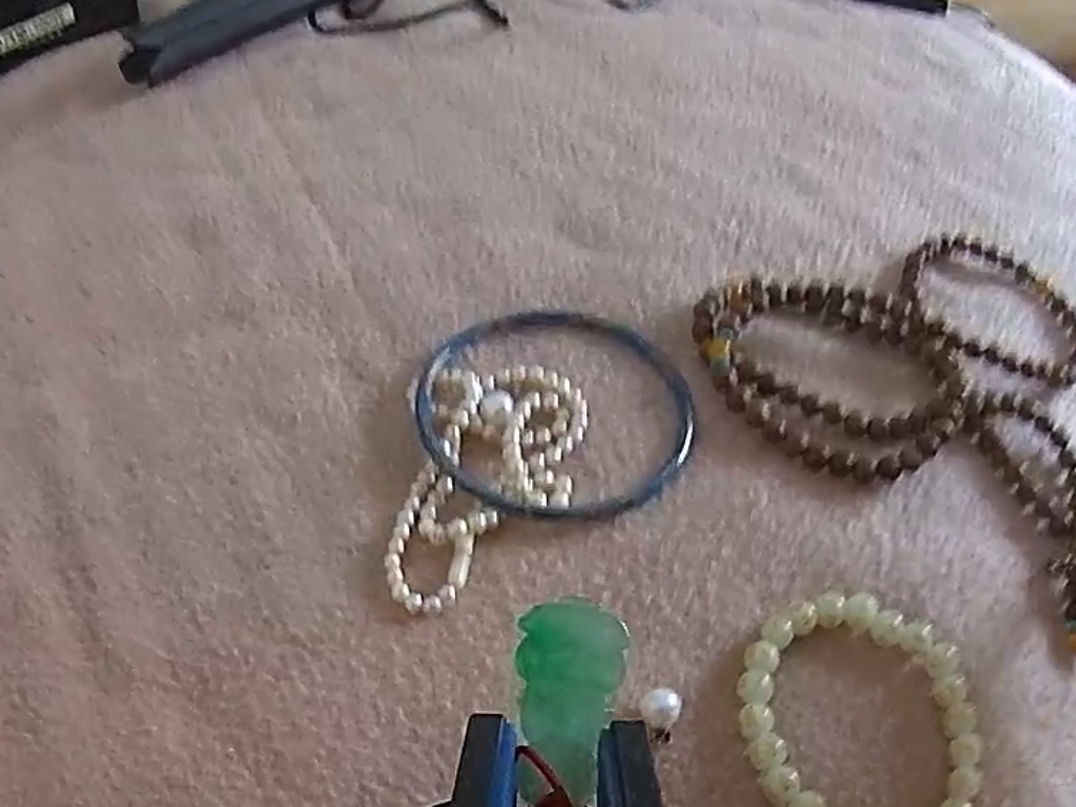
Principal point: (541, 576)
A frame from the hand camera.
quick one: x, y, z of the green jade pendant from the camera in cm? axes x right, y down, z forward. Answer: [0.3, 1.8, 13.3]
